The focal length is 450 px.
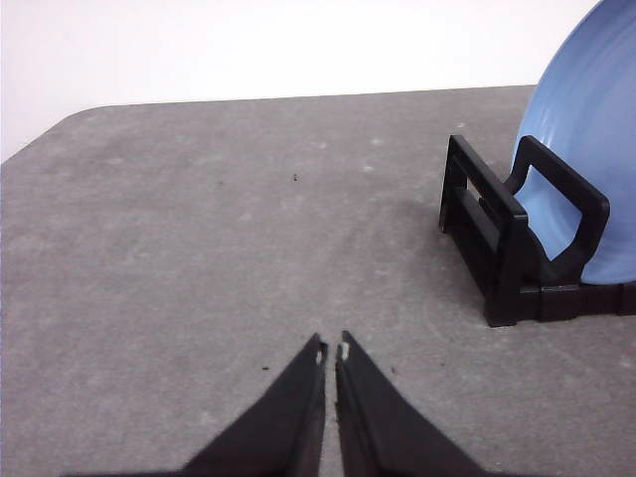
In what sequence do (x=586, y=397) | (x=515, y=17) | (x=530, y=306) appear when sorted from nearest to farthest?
(x=586, y=397), (x=530, y=306), (x=515, y=17)

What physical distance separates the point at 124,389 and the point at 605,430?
0.252m

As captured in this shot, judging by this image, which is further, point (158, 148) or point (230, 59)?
point (230, 59)

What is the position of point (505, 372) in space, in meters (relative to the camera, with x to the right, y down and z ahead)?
(0.097, 0.075, 0.252)

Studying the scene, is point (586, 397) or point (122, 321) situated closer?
point (586, 397)

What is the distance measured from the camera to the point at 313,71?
677mm

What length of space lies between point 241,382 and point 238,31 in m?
0.551

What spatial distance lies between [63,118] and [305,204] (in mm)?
516

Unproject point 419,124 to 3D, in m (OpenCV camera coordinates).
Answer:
(0.114, -0.145, 0.578)

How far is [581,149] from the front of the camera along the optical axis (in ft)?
1.097

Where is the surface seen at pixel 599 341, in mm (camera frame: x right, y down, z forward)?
(158, 61, 267)

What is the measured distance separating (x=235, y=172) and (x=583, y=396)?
374 mm

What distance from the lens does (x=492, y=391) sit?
0.243 metres

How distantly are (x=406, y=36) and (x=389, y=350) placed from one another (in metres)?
0.529

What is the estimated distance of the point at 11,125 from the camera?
716 mm

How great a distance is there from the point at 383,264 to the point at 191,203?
0.204 metres

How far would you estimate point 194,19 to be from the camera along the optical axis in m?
0.640

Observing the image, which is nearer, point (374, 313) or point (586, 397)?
point (586, 397)

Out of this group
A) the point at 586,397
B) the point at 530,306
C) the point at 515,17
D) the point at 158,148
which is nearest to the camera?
the point at 586,397

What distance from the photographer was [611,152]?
310mm

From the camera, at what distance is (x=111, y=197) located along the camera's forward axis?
17.73 inches

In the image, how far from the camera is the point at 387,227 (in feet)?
1.253

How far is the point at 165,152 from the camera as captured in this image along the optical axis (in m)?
0.541
